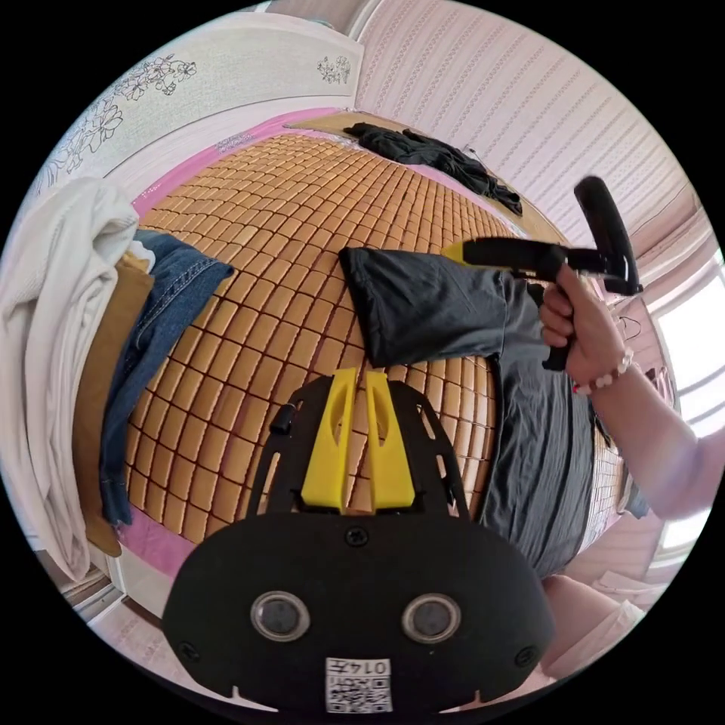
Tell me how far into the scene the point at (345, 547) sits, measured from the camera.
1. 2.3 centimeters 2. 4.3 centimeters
2
